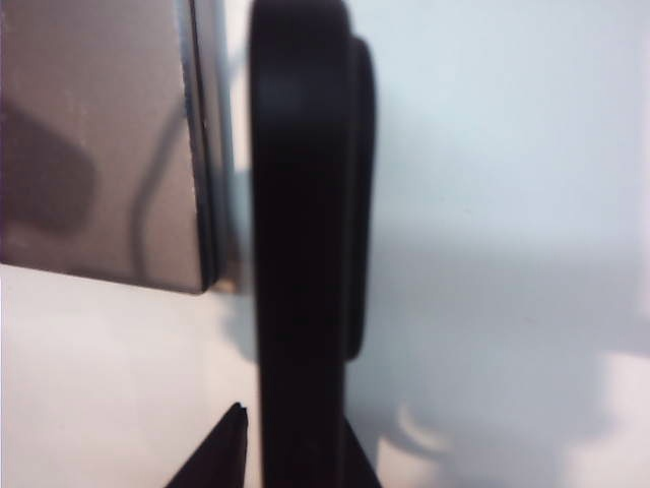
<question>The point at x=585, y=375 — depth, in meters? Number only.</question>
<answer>0.128</answer>
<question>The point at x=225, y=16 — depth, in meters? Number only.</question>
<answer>0.120</answer>
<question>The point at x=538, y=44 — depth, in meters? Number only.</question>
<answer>0.104</answer>
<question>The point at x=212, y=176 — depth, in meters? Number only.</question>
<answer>0.124</answer>
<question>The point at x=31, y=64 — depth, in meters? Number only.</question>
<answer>0.119</answer>
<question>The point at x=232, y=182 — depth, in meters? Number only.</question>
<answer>0.136</answer>
